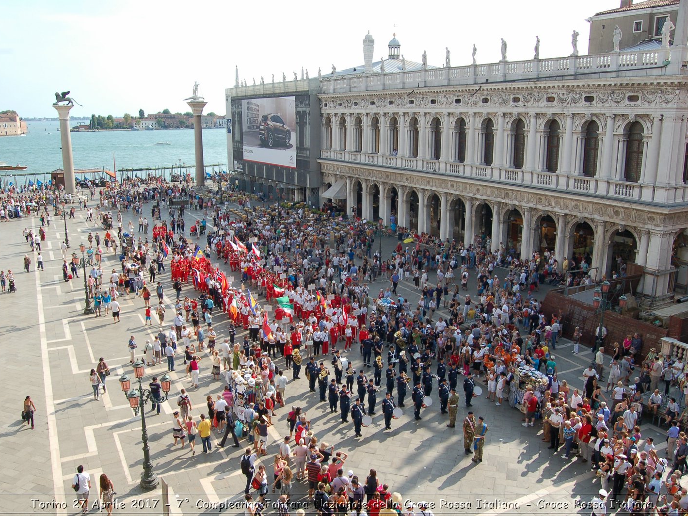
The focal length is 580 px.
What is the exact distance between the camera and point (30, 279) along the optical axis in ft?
112

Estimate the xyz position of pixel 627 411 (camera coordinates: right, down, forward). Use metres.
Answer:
(7.70, 4.18, 15.88)

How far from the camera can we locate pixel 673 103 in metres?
25.0

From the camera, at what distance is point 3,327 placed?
26.4 meters

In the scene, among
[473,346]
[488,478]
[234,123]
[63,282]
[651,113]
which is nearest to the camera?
[488,478]

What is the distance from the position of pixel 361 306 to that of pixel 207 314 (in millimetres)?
6890

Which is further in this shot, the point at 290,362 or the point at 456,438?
the point at 290,362

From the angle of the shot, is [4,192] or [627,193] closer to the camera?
[627,193]

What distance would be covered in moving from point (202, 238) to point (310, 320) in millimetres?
24224

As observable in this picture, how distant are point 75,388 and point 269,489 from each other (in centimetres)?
935

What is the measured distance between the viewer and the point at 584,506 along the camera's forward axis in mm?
14041

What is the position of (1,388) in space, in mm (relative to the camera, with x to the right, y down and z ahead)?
(-11954, 4555, 20340)

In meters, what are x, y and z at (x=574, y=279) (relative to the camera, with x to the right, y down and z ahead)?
(11.30, 1.05, 28.66)

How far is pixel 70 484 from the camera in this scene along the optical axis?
49.5 feet

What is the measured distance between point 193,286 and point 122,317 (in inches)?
201

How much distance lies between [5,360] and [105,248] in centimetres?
1960

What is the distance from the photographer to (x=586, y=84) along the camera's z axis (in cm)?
2818

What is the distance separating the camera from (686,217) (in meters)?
26.2

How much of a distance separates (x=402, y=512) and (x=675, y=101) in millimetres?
21773

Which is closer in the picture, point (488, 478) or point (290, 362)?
point (488, 478)

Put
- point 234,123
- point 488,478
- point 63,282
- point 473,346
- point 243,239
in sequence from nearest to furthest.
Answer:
1. point 488,478
2. point 473,346
3. point 63,282
4. point 243,239
5. point 234,123

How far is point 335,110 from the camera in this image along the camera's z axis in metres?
49.6

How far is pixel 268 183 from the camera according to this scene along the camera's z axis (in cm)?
6076
